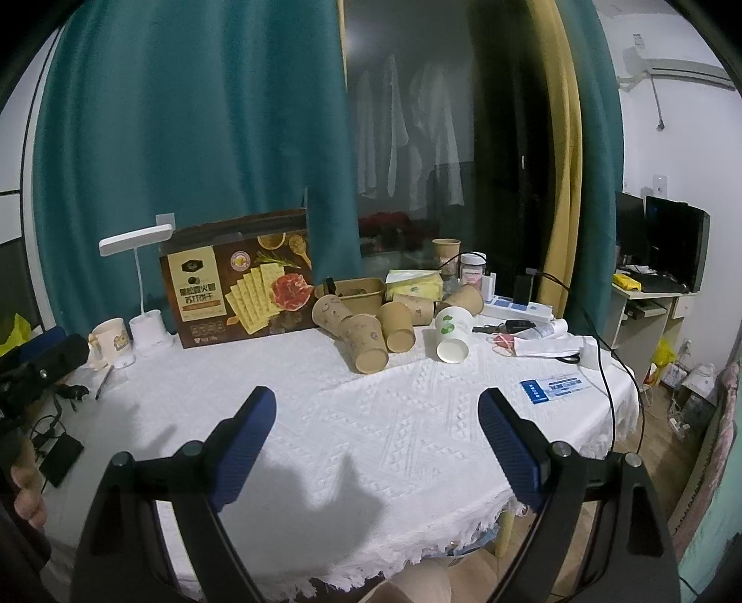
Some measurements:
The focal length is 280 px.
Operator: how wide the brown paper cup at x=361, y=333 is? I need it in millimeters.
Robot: about 58 millimeters
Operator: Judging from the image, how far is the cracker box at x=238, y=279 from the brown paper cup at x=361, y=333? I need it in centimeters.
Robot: about 29.0 centimeters
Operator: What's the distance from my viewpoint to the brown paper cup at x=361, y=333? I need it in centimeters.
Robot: about 46.5 centimeters
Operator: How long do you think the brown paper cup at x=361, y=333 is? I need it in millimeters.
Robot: about 106 millimeters
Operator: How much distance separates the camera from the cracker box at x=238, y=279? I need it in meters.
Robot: about 0.537 meters
